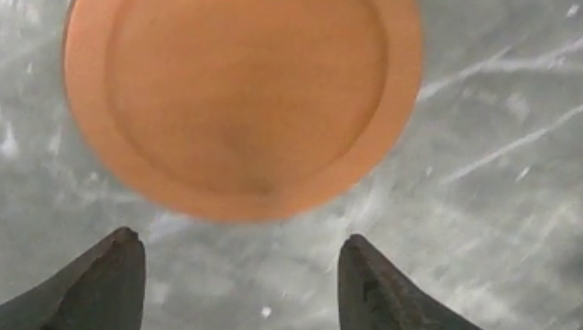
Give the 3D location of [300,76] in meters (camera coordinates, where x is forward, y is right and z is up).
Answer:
(0.188, 0.002, 0.023)

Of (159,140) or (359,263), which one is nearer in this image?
(359,263)

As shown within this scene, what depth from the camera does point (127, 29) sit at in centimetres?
17.6

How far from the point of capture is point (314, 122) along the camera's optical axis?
0.642 ft

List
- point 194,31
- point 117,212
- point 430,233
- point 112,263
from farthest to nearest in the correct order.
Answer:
1. point 430,233
2. point 117,212
3. point 194,31
4. point 112,263

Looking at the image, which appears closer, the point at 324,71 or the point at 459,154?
the point at 324,71

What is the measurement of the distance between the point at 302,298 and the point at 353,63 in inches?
3.20

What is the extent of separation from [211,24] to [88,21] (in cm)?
3.0

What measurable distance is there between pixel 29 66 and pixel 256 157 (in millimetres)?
63

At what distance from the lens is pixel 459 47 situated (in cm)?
19.4

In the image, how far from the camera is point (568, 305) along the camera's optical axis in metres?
0.250

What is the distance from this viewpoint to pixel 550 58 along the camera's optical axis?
0.656 ft

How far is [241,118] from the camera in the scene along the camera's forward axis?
7.56 inches

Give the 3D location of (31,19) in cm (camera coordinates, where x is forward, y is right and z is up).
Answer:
(17.3, -6.3, 3.5)

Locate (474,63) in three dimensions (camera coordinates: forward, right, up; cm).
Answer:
(19.7, 4.9, 2.8)

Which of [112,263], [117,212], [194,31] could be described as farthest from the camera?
[117,212]

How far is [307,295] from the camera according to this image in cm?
23.0

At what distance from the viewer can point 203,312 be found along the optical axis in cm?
22.8

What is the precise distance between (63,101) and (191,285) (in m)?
0.070

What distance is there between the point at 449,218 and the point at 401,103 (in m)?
0.045

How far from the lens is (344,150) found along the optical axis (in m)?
0.202

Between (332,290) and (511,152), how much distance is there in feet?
0.226

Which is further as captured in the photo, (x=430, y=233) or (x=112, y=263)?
(x=430, y=233)
